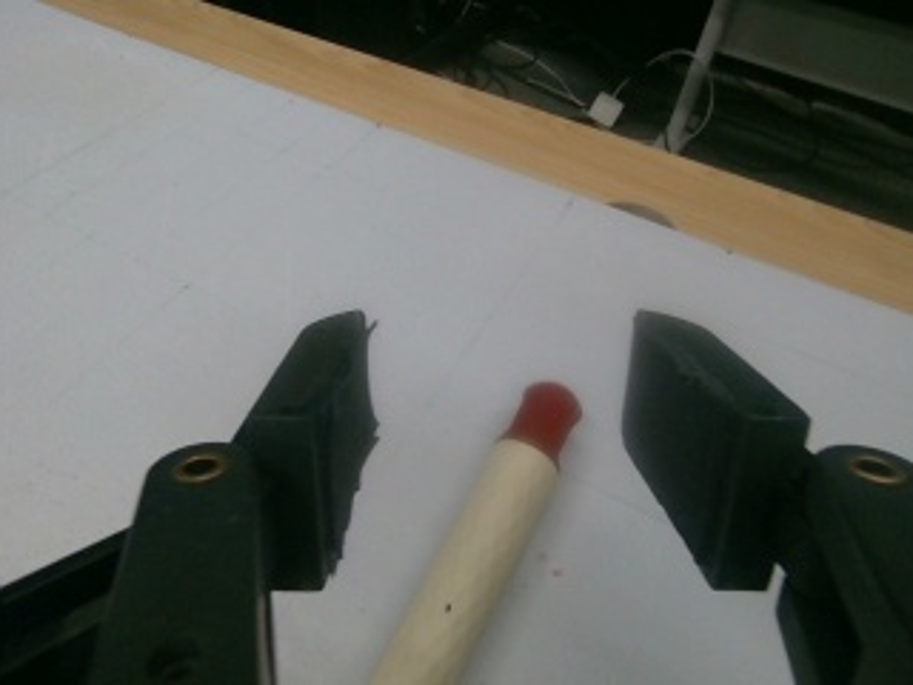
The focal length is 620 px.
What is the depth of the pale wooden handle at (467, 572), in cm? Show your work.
Physical size ≈ 2.0 cm
Edges: (437, 557), (500, 589)
Size in the image = √((500 - 437)² + (589 - 557)²) = 71 px
Distance from the camera = focal length · physical size / size in the image = 620 · 2.0 / 71 = 17.5 cm
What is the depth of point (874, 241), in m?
0.335
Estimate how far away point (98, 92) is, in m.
0.364
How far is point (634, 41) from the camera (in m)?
1.560
